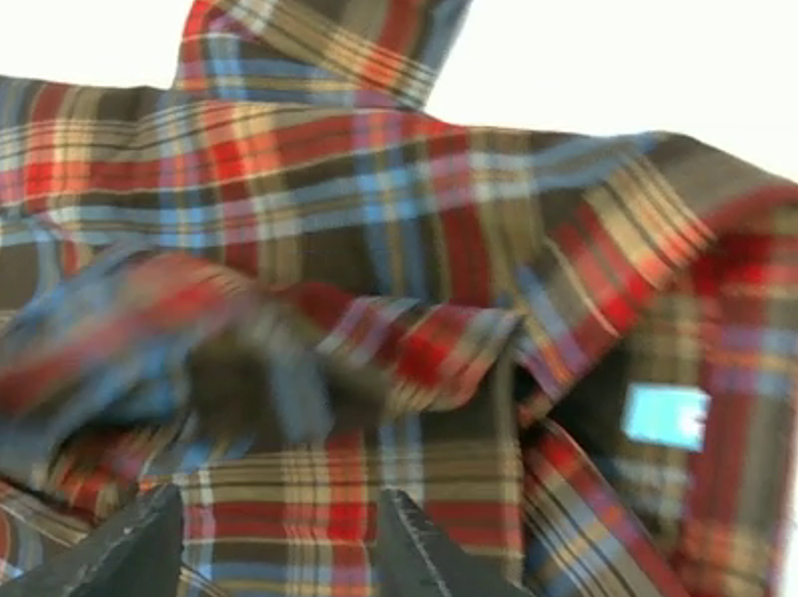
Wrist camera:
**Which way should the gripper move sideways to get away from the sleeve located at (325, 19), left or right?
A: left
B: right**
A

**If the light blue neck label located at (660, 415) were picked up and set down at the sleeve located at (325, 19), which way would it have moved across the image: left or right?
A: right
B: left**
B

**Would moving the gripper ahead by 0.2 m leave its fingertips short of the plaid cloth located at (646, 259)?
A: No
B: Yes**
A

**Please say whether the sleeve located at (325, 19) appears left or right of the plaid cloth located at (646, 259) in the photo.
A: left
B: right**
A

